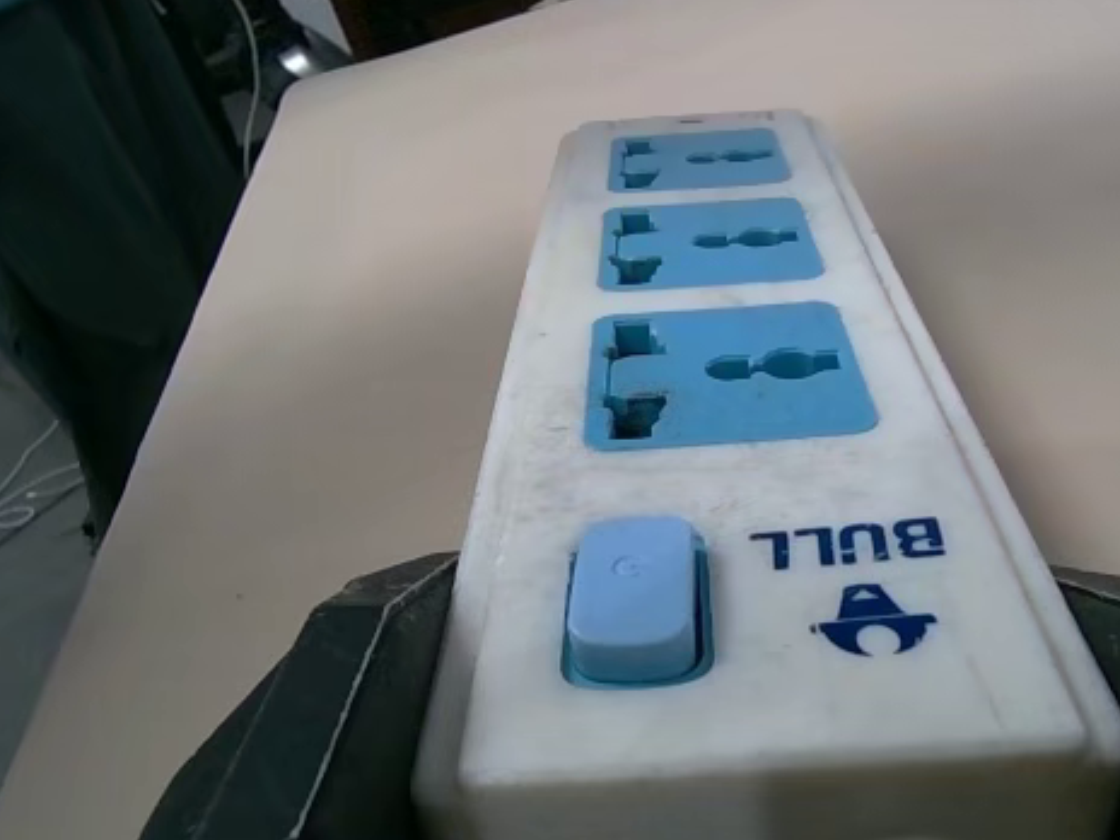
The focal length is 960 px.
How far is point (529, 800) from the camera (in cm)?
7.0
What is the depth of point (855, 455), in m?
0.097
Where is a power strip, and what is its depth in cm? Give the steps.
Location: (739, 520)
Opposite edges: (471, 517), (1050, 572)
Apparent size = sqrt((1050 - 471)^2 + (572 - 517)^2) = 582 px
Real size ≈ 5.3 cm
Depth = focal length * real size / apparent size = 960 * 5.3 / 582 = 8.7 cm
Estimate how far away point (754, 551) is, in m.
0.086
